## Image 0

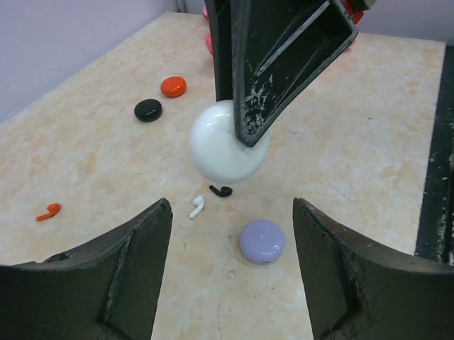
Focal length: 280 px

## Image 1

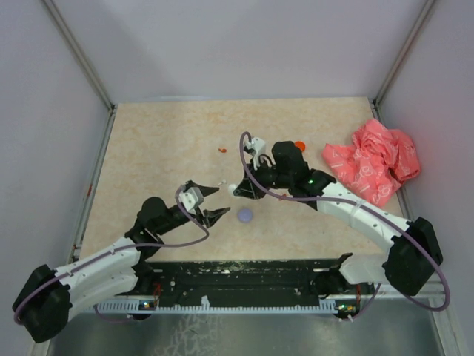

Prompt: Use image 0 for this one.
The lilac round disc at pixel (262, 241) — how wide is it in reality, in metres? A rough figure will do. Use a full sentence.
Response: To grasp the lilac round disc at pixel (262, 241), the gripper must open about 0.05 m.

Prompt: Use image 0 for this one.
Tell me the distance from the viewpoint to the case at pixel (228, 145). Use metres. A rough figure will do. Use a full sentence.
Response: The distance from the camera to the case at pixel (228, 145) is 0.15 m.

